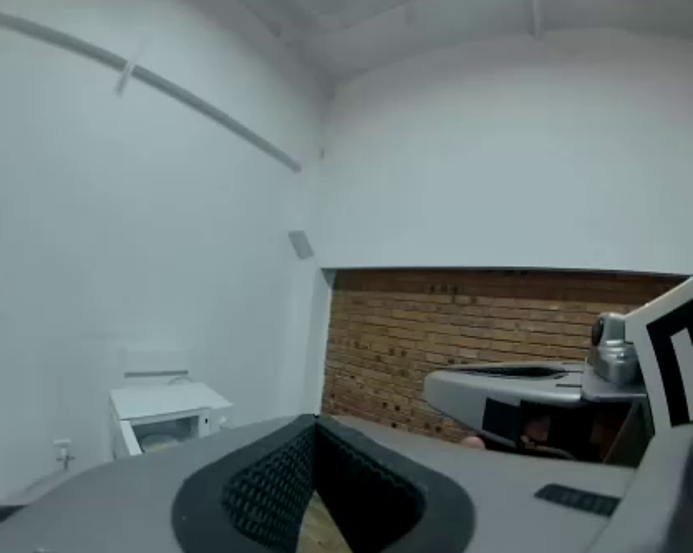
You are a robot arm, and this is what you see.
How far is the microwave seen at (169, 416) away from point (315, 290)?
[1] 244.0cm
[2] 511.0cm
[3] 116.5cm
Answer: [3] 116.5cm
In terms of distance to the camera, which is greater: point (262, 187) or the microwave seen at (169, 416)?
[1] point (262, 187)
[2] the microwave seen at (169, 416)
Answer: [1] point (262, 187)
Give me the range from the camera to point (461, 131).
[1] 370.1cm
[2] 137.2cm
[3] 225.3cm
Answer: [2] 137.2cm
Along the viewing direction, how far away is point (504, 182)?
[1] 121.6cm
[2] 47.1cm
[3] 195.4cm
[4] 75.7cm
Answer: [1] 121.6cm
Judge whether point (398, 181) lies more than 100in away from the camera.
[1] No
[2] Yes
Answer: [1] No
